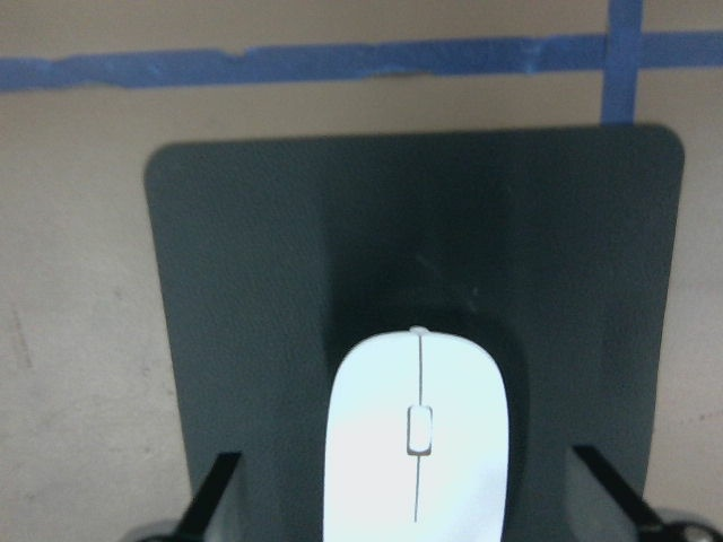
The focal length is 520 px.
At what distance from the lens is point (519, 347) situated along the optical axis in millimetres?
175

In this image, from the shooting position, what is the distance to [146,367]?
176mm

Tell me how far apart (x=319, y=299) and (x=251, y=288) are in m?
0.02

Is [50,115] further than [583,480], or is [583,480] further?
[50,115]

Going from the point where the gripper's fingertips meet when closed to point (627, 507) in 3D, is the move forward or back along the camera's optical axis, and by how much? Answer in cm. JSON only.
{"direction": "back", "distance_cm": 4.6}

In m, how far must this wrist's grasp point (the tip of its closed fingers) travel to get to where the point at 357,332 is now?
0.04

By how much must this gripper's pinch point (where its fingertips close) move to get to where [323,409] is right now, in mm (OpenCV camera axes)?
(-26, -11, 22)

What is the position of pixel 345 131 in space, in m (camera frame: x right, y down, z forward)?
(-0.007, -0.041, 0.157)

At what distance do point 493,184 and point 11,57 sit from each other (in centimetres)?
14.7

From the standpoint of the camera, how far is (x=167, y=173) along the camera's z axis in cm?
15.9

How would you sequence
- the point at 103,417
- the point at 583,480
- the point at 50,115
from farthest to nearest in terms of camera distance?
the point at 103,417 → the point at 50,115 → the point at 583,480

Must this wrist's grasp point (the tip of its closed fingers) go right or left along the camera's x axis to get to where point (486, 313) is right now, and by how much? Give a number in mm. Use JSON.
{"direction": "right", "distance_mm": 28}

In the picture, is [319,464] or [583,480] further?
[319,464]

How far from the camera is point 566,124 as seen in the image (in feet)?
0.51

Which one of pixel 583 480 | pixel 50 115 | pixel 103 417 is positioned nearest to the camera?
pixel 583 480

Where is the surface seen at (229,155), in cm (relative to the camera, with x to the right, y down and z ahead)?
(-4.2, -3.4, 15.8)

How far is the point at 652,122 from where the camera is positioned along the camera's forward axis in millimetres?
156

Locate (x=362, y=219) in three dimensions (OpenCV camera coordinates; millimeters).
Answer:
(-2, -15, 163)

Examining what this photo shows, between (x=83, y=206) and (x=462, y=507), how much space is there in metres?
0.15

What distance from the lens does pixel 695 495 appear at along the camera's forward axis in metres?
0.19

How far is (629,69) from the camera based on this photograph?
0.15m

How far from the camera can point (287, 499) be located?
0.625 feet

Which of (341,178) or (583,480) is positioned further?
(341,178)

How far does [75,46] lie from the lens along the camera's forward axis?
15.0 centimetres

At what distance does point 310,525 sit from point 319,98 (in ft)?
0.50

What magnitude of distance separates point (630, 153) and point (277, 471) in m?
0.16

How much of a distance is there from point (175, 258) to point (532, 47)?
0.412 ft
